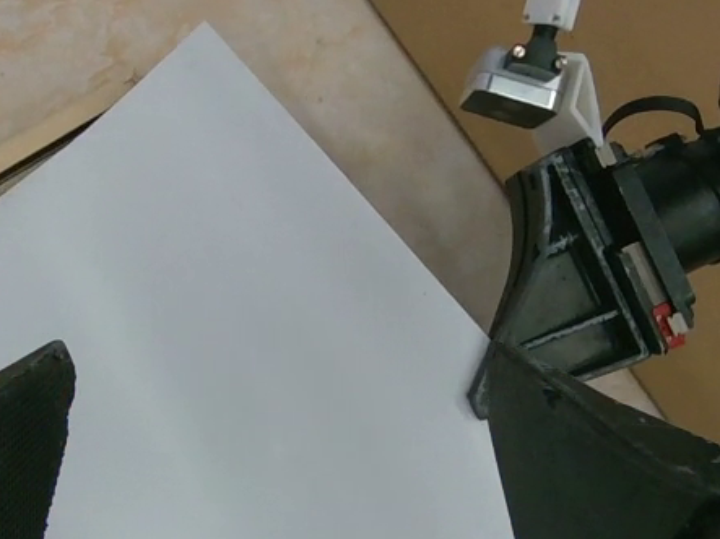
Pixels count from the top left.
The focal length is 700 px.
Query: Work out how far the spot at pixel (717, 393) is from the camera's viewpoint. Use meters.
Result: 0.474 m.
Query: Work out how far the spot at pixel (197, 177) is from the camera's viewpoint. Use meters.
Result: 0.404 m.
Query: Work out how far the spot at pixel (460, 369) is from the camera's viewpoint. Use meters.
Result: 0.389 m.
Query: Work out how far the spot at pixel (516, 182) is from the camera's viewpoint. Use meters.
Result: 0.356 m.
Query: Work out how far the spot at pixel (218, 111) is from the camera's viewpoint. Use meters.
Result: 0.419 m.
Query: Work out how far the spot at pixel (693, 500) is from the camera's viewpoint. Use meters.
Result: 0.078 m.
